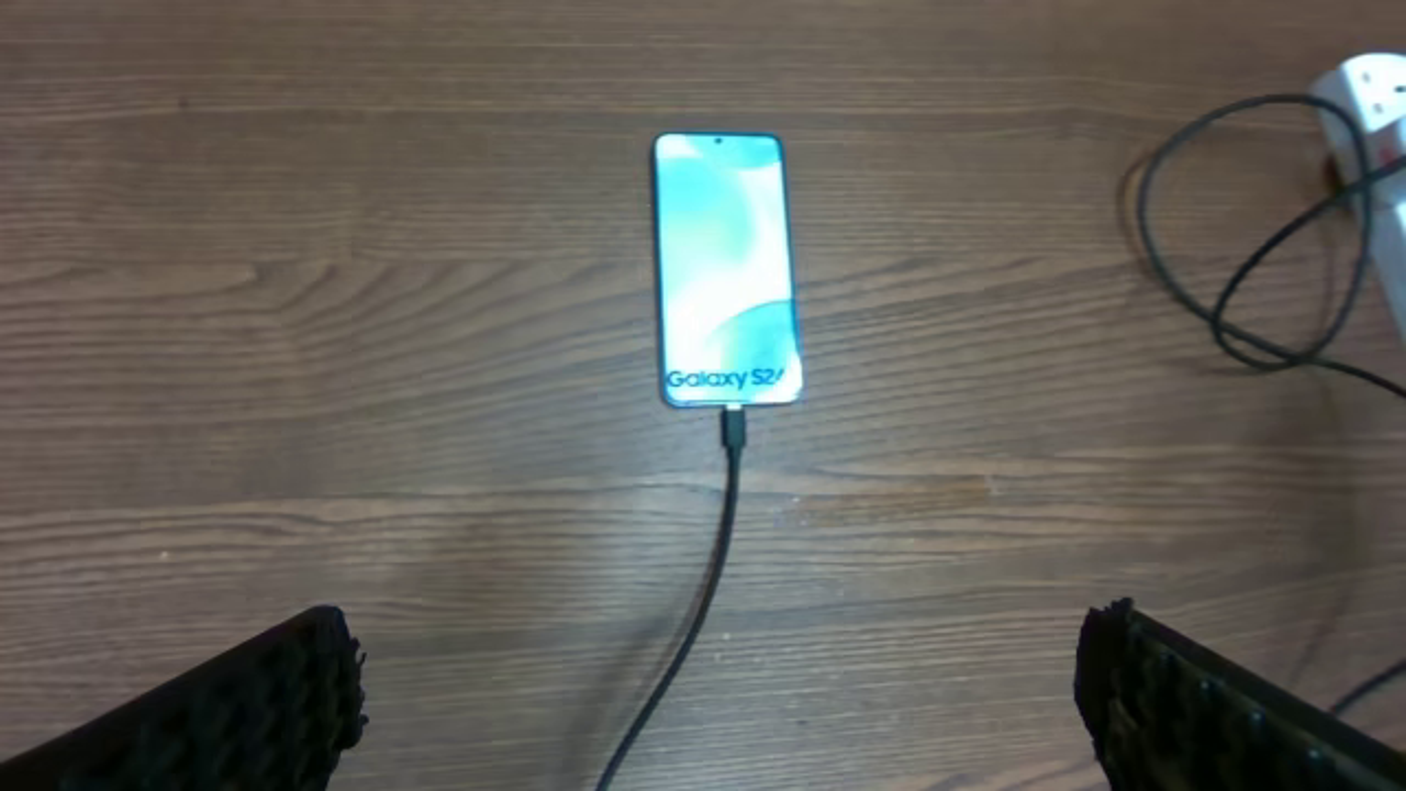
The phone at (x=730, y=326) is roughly 0.075 m across.
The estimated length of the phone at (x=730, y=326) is 0.156 m.
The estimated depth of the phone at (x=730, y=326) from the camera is 0.390 m.
